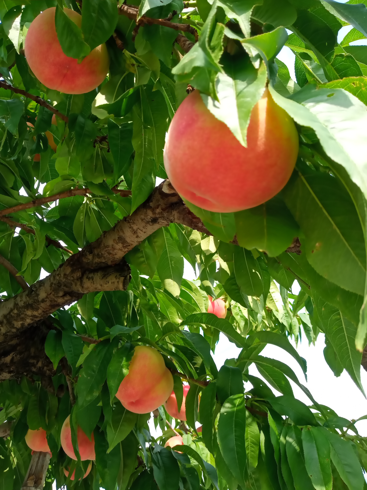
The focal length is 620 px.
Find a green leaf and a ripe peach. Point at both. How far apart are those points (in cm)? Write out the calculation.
Green leaf: pixel (142, 157), depth: about 57.1 cm
Ripe peach: pixel (227, 159), depth: about 37.0 cm
Offset across the image: about 7.1 cm
Depth offset = 57.1 - 37.0 = 20.1 cm
Distance = sqrt(offset across the image^2 + depth offset^2) = sqrt(7.1^2 + 20.1^2) = 21.3 cm
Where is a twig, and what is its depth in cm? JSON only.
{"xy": [158, 21], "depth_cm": 49.5}
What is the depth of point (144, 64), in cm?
54.0
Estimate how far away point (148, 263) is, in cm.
76.7
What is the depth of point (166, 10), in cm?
50.7
